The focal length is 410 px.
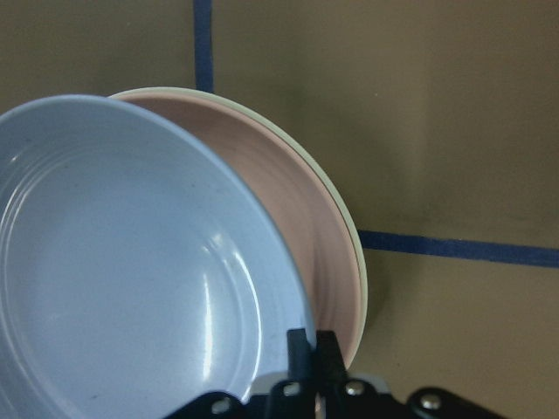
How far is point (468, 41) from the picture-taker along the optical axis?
0.18 meters

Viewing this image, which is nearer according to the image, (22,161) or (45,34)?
(22,161)

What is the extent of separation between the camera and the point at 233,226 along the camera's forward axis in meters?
0.15

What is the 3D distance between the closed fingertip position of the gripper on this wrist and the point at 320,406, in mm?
35

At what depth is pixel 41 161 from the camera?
0.16 metres

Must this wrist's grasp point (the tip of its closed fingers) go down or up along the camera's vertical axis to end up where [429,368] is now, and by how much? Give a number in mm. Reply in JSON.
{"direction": "down", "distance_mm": 30}

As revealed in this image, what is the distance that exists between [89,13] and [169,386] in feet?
0.65

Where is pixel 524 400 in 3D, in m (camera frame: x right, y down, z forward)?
(0.129, 0.101, 0.214)

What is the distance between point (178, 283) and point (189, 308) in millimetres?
11

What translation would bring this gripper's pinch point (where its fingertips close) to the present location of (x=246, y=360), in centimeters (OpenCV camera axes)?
(-2.6, 0.3, 0.4)

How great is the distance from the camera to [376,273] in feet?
0.71

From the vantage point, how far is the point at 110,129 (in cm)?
14.5

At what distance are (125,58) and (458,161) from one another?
0.18 metres

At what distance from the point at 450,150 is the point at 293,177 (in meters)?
0.07

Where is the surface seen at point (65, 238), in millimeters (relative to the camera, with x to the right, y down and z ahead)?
(-91, 12, 171)

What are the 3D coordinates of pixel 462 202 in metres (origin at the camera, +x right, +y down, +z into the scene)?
(0.088, -0.004, 0.196)

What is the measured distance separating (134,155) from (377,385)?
0.376 ft

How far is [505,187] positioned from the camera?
0.623ft

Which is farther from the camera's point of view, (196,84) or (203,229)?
(196,84)

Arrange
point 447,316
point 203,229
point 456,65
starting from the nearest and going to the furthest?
point 203,229
point 456,65
point 447,316

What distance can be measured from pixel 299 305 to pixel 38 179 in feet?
0.39

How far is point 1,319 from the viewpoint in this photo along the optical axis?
0.596 ft

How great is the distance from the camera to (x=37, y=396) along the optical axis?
0.604ft

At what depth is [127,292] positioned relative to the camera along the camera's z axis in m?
0.17

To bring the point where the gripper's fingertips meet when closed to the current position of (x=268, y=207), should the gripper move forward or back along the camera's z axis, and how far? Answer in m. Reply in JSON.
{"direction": "forward", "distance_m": 0.053}

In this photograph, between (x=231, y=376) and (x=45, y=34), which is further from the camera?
(x=45, y=34)

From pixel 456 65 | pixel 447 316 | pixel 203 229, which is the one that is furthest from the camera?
pixel 447 316
